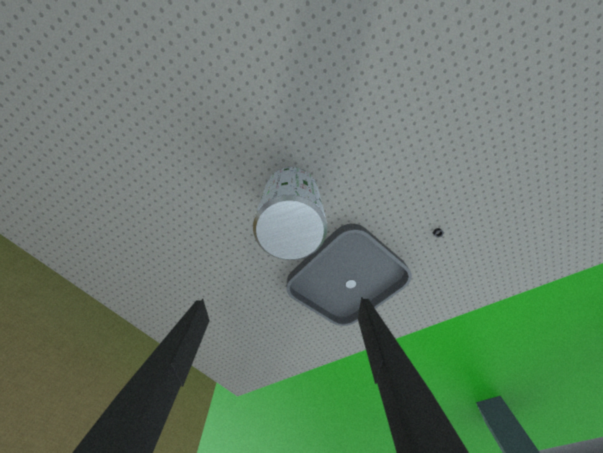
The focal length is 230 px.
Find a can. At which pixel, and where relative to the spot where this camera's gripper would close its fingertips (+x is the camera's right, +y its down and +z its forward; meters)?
(290, 216), offset (0.000, -0.057, 0.086)

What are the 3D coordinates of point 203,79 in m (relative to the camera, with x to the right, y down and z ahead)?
(-0.109, -0.164, 0.255)

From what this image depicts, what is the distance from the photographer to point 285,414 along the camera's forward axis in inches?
85.56

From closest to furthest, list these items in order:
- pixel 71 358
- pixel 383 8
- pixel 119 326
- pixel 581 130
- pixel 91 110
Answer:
pixel 383 8 < pixel 91 110 < pixel 581 130 < pixel 71 358 < pixel 119 326

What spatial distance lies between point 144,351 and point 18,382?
0.654ft

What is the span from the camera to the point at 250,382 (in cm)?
55.0

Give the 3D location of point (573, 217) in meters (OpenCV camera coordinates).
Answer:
(0.415, -0.013, 0.350)

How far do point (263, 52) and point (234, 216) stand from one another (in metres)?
0.203

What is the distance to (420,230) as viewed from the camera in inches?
13.98

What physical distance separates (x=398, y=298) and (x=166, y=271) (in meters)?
0.411

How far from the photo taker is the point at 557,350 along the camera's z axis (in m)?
1.773

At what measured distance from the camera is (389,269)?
0.388m

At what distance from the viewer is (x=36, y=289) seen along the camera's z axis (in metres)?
0.425

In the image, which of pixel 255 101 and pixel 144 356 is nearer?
pixel 255 101

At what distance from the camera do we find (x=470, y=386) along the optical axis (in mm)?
1999

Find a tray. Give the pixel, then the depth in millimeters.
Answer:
(344, 267), 383 millimeters

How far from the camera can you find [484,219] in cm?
34.8

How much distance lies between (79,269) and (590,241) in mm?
837

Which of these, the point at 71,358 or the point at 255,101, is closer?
the point at 255,101

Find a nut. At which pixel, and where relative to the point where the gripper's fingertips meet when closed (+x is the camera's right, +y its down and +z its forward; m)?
[439, 234], offset (0.224, -0.034, 0.226)
